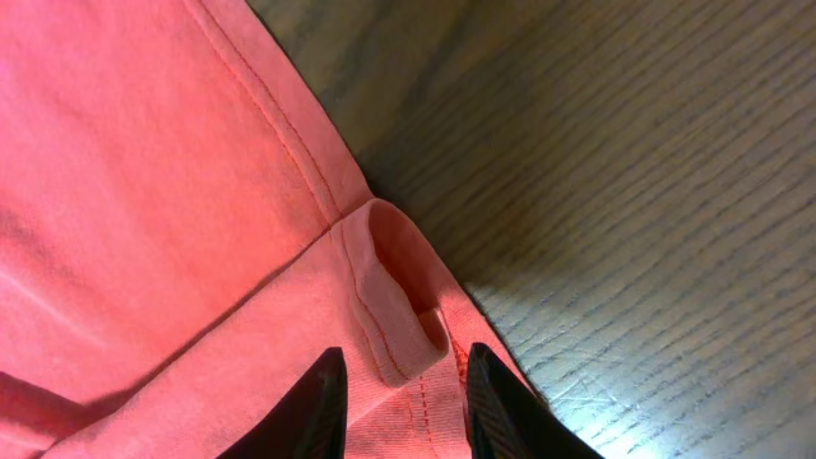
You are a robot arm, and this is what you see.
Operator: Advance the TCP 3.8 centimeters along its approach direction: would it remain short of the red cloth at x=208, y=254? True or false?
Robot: True
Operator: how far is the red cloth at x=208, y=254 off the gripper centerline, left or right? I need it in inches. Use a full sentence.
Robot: Relative to the jaws, the side-to-side position of the red cloth at x=208, y=254 is 2.8 inches to the left.
